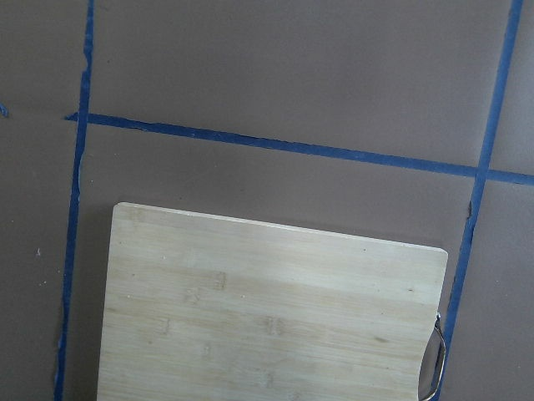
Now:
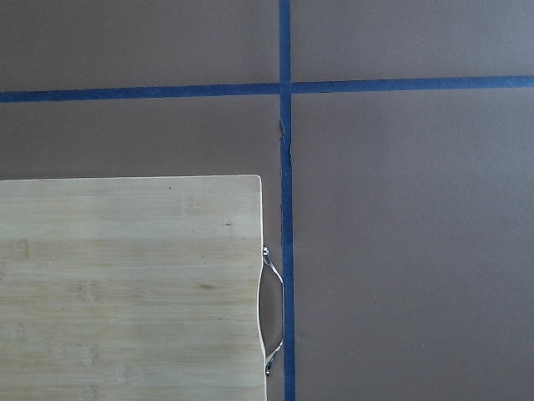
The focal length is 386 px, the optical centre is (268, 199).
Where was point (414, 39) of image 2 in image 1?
out of view
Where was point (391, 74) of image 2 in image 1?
out of view
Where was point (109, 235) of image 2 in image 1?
[301, 281]
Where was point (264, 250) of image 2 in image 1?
[437, 316]
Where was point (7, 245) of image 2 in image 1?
[206, 274]
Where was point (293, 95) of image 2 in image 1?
[487, 181]
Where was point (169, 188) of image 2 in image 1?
[363, 249]
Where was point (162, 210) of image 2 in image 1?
[353, 267]
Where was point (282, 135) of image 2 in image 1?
[469, 215]
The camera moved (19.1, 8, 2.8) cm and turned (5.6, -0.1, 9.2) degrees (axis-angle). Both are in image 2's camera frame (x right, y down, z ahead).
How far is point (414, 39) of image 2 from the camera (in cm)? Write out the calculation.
Same point in image 1: out of view, so can't triangulate
Estimated depth ≈ 34.6 cm
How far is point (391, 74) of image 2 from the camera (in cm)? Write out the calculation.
Same point in image 1: out of view, so can't triangulate
Estimated depth ≈ 34.8 cm
